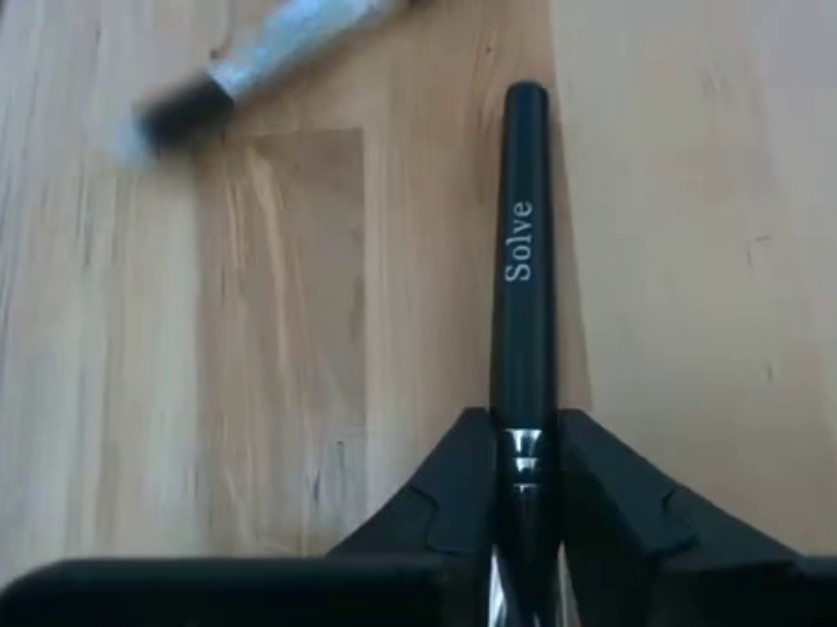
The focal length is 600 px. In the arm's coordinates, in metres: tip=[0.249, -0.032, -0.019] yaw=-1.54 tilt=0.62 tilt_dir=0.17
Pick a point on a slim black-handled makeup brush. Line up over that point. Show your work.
Slim black-handled makeup brush: pixel (521, 276)
Where the gripper would land: (528, 440)
Gap right in the picture ≈ 0.000 m
Gap up in the picture ≈ 0.026 m
Picture right, in the arm's axes = (cos(yaw), sin(yaw)) = (cos(-1.54), sin(-1.54)) = (0.031, -1.000)
Picture up, in the arm's axes = (-sin(yaw), cos(yaw)) = (1.000, 0.031)
Move = gap right · picture right + gap up · picture up = 0.000 · (0.031, -1.000) + 0.026 · (1.000, 0.031) = (0.026, 0.001) m
Target = tip + move = (0.249, -0.032) + (0.026, 0.001) = (0.275, -0.031) m
Length of the move = √(0.026² + 0.001²) = 0.026 m
Lined up before the move (within 0.02 m)? 0.026 ≥ 0.02, so no
